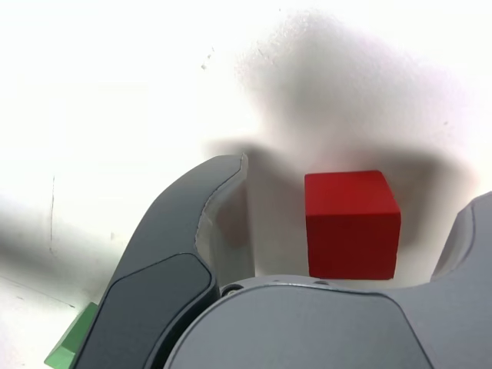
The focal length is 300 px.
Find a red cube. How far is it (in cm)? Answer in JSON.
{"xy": [352, 223], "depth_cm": 13.0}
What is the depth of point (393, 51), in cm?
13.1
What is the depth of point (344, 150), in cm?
15.7
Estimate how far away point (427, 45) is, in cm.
12.8
